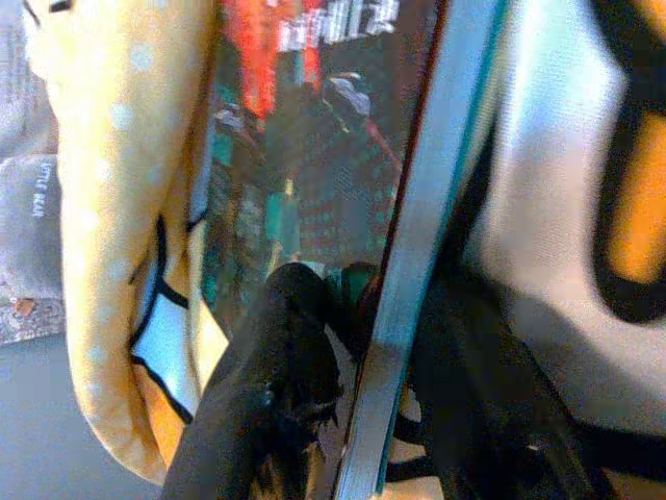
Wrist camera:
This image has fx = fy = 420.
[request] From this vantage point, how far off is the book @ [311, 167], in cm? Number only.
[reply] 11.2
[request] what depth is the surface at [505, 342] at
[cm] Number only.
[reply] 6.6
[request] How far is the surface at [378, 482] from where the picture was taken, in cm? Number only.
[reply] 10.3
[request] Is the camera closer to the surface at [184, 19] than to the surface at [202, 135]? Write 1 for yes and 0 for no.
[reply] 1
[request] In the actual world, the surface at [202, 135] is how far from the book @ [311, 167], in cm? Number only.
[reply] 11.8
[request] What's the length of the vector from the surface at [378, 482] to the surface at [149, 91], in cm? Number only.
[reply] 17.5
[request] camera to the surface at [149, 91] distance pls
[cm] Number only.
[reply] 18.4
